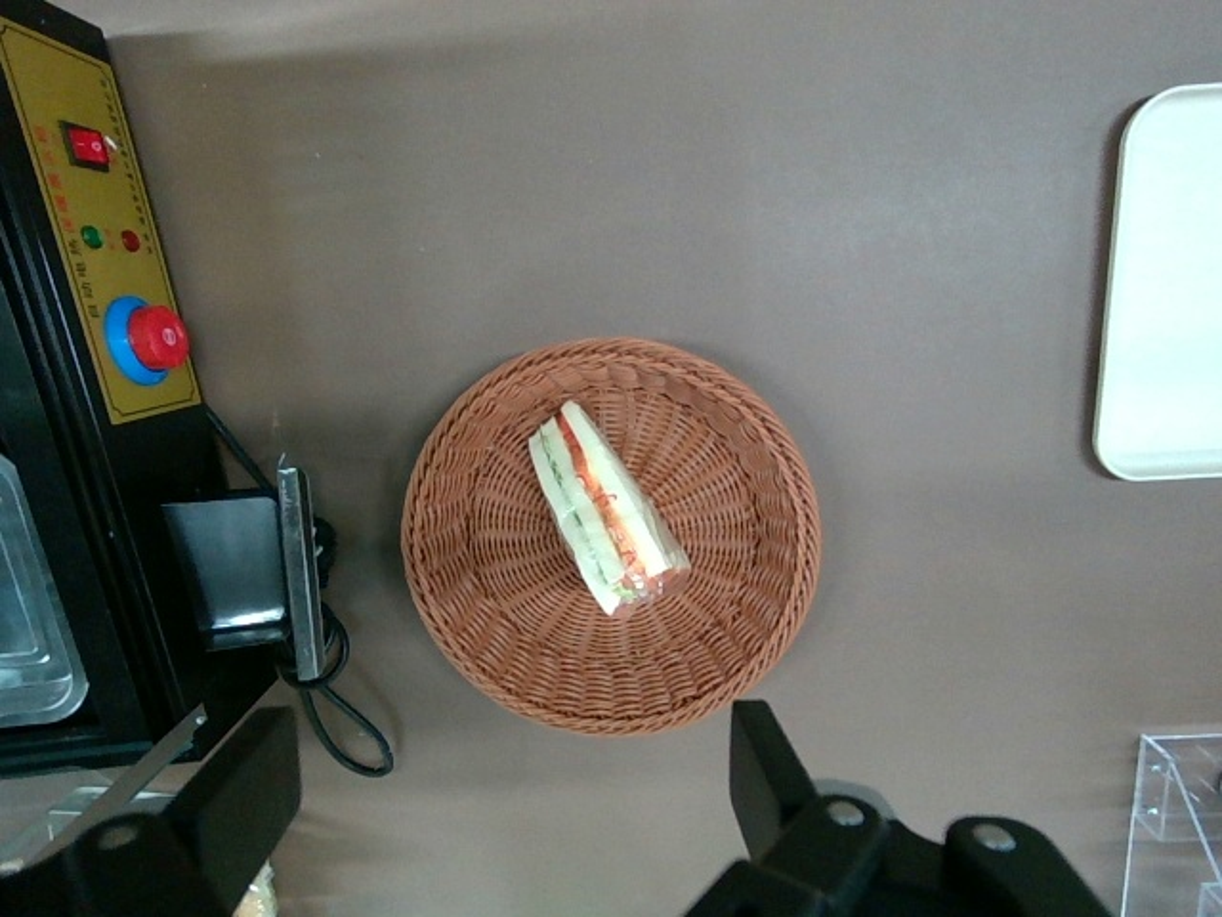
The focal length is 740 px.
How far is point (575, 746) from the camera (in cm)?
61.5
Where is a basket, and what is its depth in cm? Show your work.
Pixel: (506, 606)
Edge pixels: (467, 392), (756, 681)
Size in pixels = sqrt((756 - 467)**2 + (681 - 392)**2) = 409 px
Physical size ~ 28.9 cm
Distance = focal length * physical size / size in pixels = 740 * 28.9 / 409 = 52.3 cm
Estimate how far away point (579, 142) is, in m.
0.506
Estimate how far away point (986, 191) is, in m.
0.504
